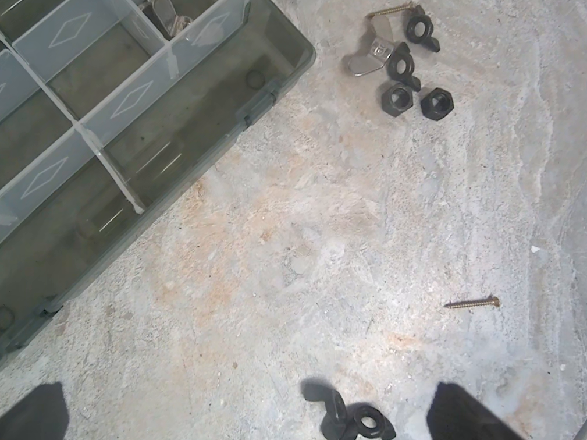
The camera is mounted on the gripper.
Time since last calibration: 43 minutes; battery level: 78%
Question: Looking at the fingertips, which is closer: the thin screw at pixel <390, 10> or the silver wing nut at pixel <163, 13>? Format: JSON
Answer: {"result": "silver wing nut"}

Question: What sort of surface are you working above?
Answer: I'm above a pale, mottled surface that looks like stone or tile.

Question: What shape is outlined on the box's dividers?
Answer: A diamond

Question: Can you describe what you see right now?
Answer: I see part of a divided plastic organizer box, with small fasteners such as wing nuts, nuts and screws lying loose near it.

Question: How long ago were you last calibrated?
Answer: 43 minutes ago

